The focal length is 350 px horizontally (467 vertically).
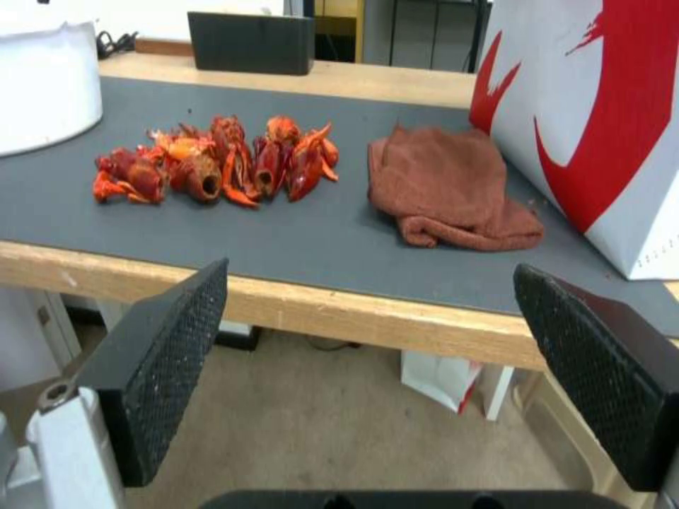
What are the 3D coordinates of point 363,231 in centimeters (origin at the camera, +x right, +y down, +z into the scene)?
(1.9, -1.6, 28.2)

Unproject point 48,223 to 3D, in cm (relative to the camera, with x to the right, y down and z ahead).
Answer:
(-23.3, -2.0, 27.0)

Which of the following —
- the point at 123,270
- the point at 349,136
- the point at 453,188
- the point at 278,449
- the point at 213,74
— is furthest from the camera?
the point at 278,449

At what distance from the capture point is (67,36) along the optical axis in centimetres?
36.3

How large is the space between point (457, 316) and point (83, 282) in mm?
262

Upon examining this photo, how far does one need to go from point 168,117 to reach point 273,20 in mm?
284

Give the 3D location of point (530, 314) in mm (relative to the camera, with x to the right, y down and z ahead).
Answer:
(62, 14, 112)

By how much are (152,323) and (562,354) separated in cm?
10.9

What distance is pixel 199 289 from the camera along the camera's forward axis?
9.5 centimetres

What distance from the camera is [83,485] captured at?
0.06 metres

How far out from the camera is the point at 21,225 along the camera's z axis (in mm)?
266

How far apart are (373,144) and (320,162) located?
0.10 m

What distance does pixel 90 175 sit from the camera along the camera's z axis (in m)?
0.33

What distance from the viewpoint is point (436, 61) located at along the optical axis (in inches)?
102.37

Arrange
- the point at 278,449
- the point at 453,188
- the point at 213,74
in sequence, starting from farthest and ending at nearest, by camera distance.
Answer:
the point at 278,449, the point at 213,74, the point at 453,188

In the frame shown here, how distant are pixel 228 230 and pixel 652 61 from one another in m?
0.31

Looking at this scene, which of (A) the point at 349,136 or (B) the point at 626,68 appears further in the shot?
(A) the point at 349,136

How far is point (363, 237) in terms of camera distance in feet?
0.90

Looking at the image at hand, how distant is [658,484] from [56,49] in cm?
50.5

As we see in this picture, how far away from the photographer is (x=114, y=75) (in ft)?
2.02

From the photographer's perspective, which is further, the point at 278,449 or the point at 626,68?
the point at 278,449

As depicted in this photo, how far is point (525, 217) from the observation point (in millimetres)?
274

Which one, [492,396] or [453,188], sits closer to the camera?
[453,188]
